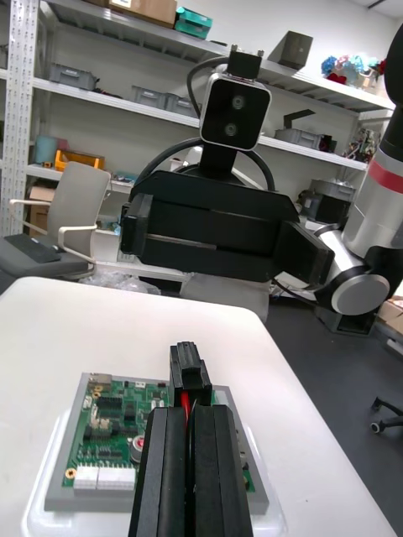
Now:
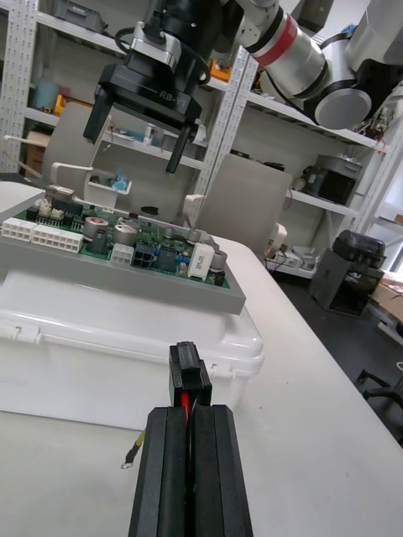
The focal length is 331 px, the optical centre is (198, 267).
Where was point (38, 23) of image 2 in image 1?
[34, 88]
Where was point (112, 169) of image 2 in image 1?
[113, 212]
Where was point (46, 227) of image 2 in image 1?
[104, 471]
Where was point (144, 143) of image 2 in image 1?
hidden
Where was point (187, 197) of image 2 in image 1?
hidden
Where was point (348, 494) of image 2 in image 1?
out of view
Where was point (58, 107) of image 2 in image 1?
[58, 162]
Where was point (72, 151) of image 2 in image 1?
[76, 211]
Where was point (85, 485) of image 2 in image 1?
out of view
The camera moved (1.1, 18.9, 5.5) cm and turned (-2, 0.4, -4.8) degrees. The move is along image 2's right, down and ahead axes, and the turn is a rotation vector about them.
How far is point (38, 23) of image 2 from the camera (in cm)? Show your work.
Match in image 1: (34, 88)
Lens distortion: small
Corrected for the turn = (34, 88) rotated by (2, -0.4, 4.8) degrees = (44, 59)
Disparity in y = 59 - 23 = 36 px
Pixels from centre = 59 - 267 = -208 px
Depth = (focal length * move down - pixels from centre * move ahead) / disparity = (331 * 18.9 - (-208) * 5.5) / 36 = (6255.9 - (-1144)) / 36 = 7399.9 / 36 = 205.6 cm
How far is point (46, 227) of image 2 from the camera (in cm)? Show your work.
Match in image 1: (104, 471)
Lens distortion: small
Corrected for the turn = (104, 471) rotated by (2, -0.4, 4.8) degrees = (87, 447)
Disparity in y = 447 - 227 = 220 px
Pixels from centre = 447 - 267 = 180 px
Depth = (focal length * move down - pixels from centre * move ahead) / disparity = (331 * 18.9 - 180 * 5.5) / 220 = (6255.9 - 990) / 220 = 5265.9 / 220 = 23.9 cm
